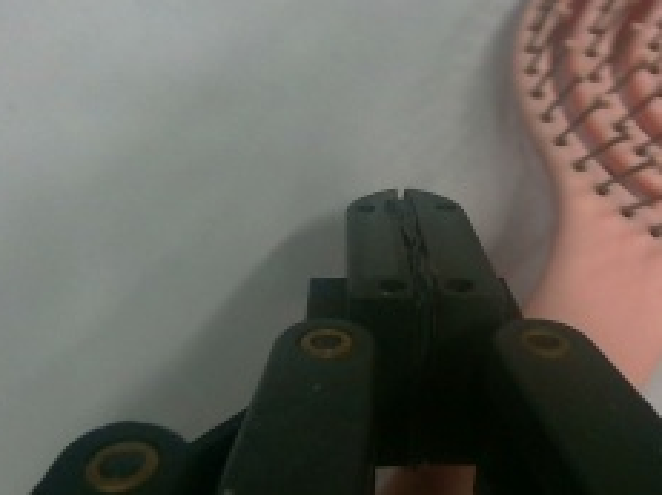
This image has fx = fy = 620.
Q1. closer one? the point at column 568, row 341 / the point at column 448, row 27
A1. point at column 568, row 341

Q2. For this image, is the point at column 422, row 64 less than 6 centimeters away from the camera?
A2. No.

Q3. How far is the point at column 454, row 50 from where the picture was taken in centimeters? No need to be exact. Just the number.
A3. 12

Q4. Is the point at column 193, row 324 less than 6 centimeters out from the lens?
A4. No.

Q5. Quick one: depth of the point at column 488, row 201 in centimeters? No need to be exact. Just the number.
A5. 10

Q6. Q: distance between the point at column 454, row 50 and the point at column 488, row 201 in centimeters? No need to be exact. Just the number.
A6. 3

